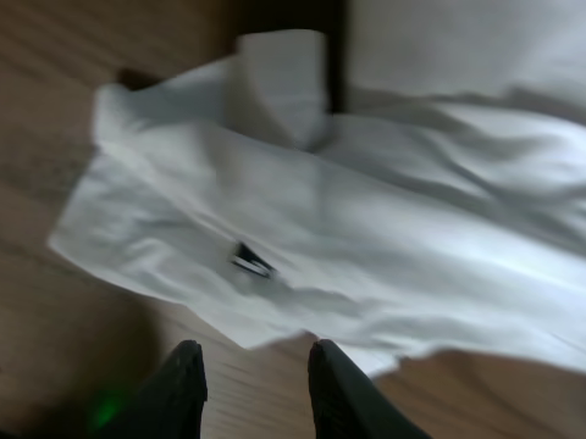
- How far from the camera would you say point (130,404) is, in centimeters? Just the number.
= 6.1
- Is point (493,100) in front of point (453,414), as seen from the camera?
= Yes.
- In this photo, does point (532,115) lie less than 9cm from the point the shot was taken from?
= No.
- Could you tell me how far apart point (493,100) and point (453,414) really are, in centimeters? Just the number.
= 17.4
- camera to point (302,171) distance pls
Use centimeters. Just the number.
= 15.4
